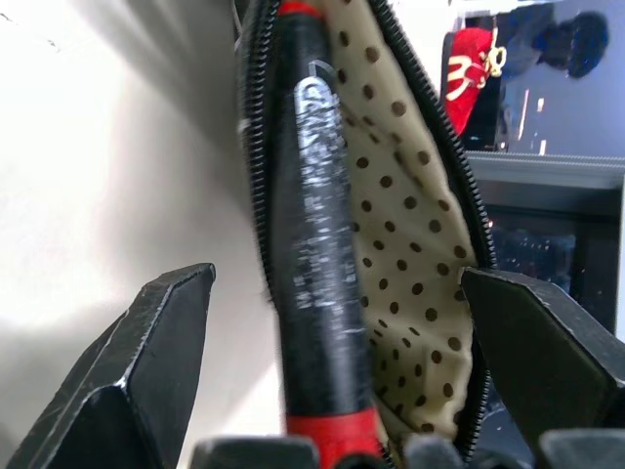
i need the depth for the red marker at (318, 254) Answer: Roughly 90 millimeters.
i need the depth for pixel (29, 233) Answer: Roughly 103 millimeters.
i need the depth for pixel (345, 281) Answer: Roughly 90 millimeters.
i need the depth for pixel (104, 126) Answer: Roughly 120 millimeters.
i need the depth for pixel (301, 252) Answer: Roughly 90 millimeters.
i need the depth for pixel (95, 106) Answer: Roughly 117 millimeters.
